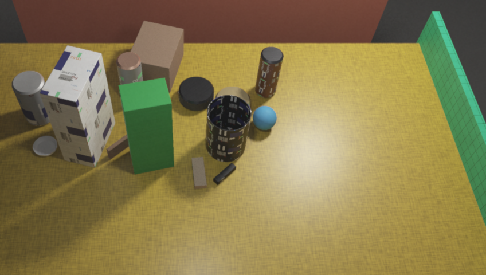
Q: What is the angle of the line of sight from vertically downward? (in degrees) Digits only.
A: 34
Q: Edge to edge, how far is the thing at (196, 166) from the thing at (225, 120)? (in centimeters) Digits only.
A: 2
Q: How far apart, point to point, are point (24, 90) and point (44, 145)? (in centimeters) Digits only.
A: 14
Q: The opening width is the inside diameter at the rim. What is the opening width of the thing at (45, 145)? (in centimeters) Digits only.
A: 5
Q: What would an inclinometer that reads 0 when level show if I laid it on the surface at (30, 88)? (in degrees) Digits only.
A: 1
